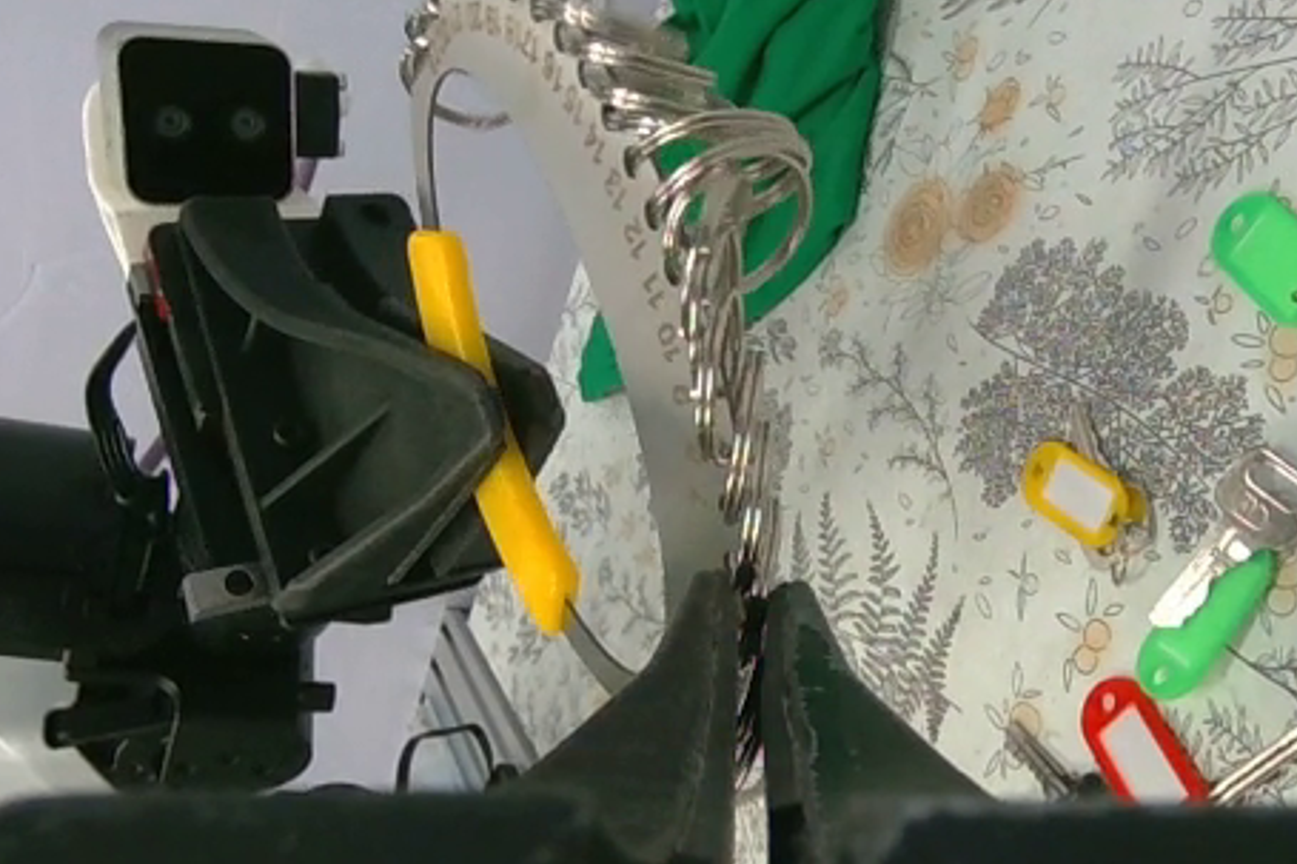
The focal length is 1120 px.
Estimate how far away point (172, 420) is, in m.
0.26
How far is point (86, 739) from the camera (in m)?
0.34
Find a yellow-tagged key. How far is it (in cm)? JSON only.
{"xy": [1078, 494], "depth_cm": 32.8}
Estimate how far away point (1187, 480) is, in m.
0.30
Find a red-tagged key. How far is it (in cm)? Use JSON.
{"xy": [1141, 754], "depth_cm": 29.1}
